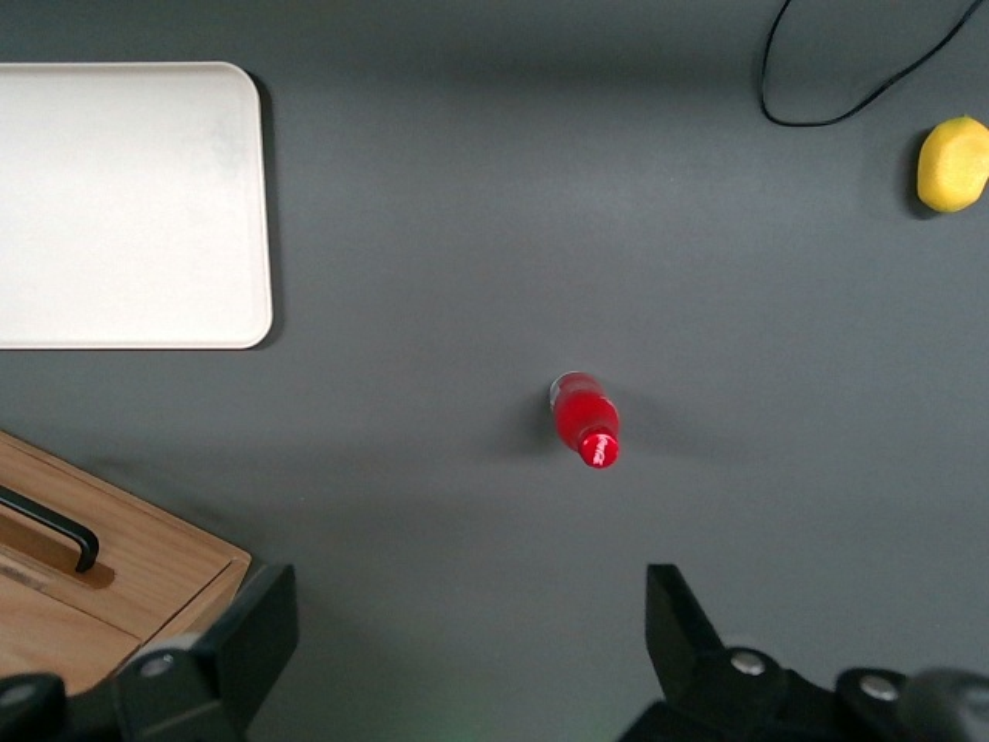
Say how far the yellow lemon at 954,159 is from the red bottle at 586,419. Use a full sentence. The distance separating the yellow lemon at 954,159 and the red bottle at 586,419 is roughly 43.0 cm.
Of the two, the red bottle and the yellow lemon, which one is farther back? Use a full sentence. Given the red bottle and the yellow lemon, the farther one from the lens is the yellow lemon.
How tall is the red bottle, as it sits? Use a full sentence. As it sits, the red bottle is 18.9 cm tall.
